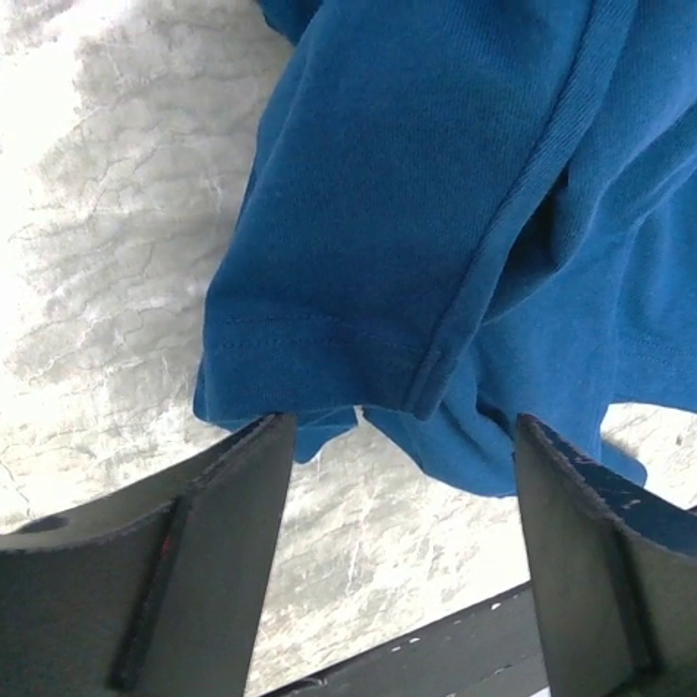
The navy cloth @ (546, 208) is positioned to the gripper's right.
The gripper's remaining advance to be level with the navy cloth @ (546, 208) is 20 millimetres.
